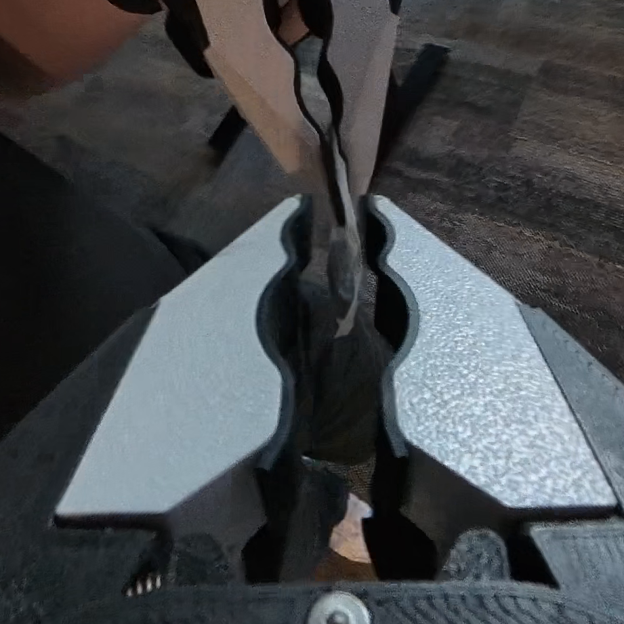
[request] Report the depth value at the surface at column 591, row 23.
[reply] 1379 millimeters
[request] i need the depth for the surface at column 204, row 580
[reply] 62 millimeters
[request] How much distance separates the camera from the surface at column 190, row 46?
[reply] 182 millimeters
[request] how far away is the surface at column 195, row 84 from the camera in this shot
[reply] 1838 millimeters
[request] Roughly how far is the surface at column 213, row 154 from the surface at column 190, row 46 in the actual scene?
[reply] 1619 millimeters
